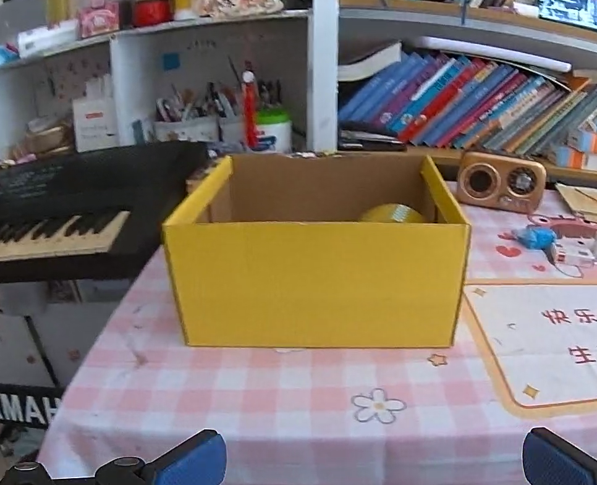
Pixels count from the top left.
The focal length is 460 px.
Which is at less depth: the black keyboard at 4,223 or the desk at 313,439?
The desk.
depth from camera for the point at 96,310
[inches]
42 inches.
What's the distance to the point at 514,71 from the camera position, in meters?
0.79 meters.
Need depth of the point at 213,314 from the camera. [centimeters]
38 centimeters.
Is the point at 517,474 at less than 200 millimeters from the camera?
No.
